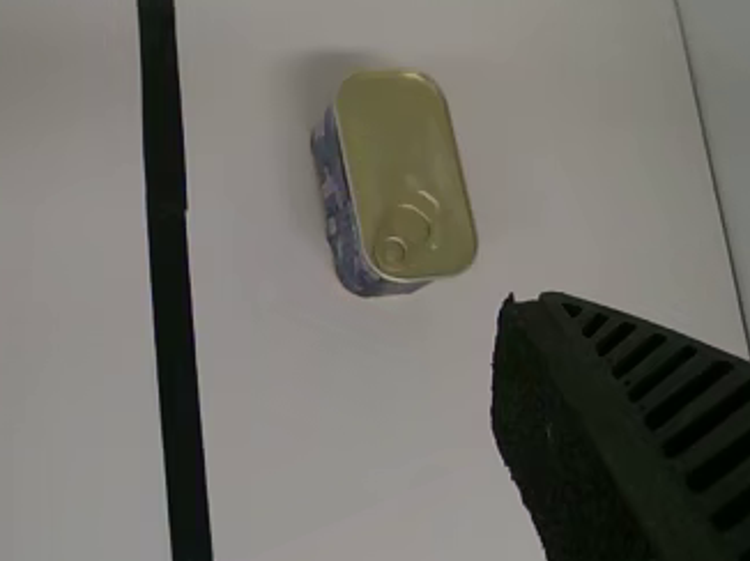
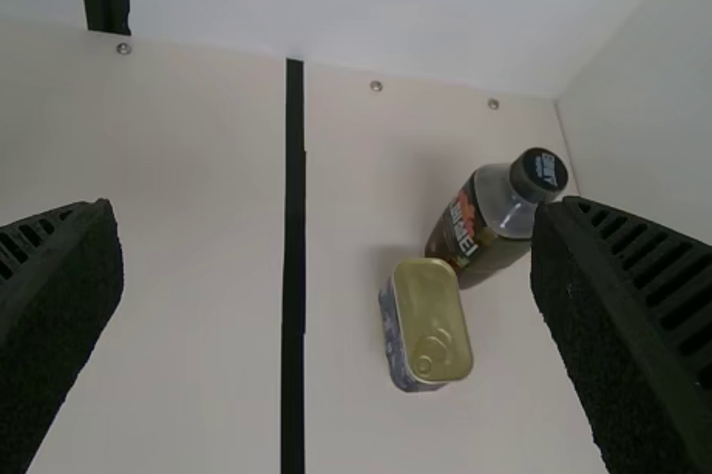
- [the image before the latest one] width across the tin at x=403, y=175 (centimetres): 6.6
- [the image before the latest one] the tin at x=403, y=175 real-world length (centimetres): 10.5
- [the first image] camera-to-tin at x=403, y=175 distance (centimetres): 40.8
